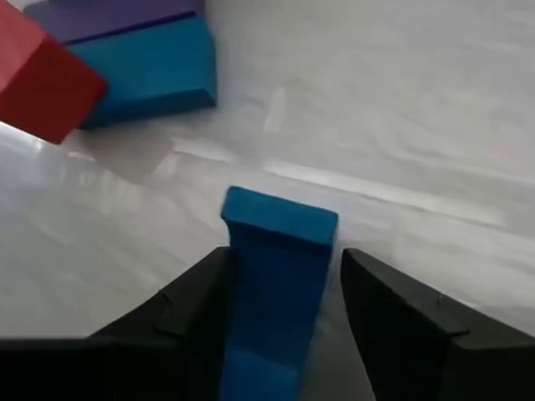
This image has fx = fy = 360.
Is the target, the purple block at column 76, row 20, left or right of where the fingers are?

left

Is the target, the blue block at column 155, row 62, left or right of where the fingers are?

left

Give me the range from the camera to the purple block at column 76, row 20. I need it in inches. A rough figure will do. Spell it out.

six inches

